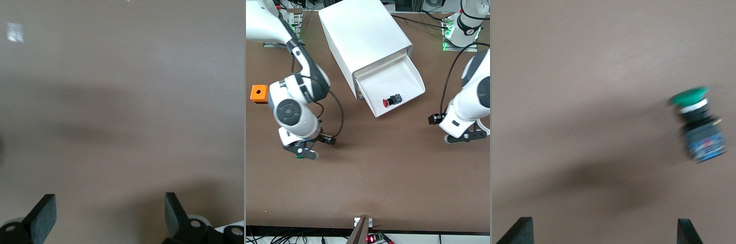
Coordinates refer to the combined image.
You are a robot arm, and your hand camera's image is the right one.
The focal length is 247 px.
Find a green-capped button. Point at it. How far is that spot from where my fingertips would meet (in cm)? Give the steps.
Where the fingertips would meet: pixel (607, 225), depth ≈ 16.4 cm
Green-capped button: pixel (698, 125), depth ≈ 27.2 cm
Ahead = object depth - fingertip depth = 27.2 - 16.4 = 10.8 cm
Right of the fingertips ≈ 9.4 cm
Down from the fingertips ≈ -7.1 cm
Total distance = sqrt(ahead^2 + right^2 + down^2) = sqrt(10.8^2 + 9.4^2 + (-7.1)^2) = 16.0 cm
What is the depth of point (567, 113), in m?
0.293
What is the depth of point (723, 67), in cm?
28.4
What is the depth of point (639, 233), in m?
0.321
